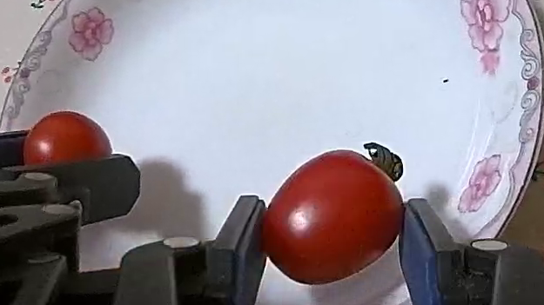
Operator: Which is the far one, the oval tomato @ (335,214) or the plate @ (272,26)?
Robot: plate
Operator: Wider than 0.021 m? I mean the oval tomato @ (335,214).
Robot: Yes.
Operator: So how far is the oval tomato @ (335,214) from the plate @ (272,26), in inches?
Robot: 5
